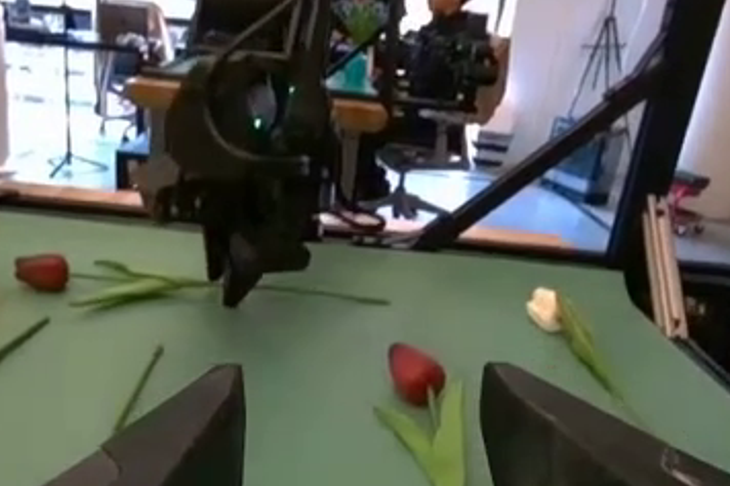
Measured only along the gripper's pointing direction, how far away from the fingertips is the dark red tulip at column 415, row 370, in centimeters?
About 30.4 cm

Is the dark red tulip at column 415, row 370 on the left or right of the gripper as seen in the photo?
Right

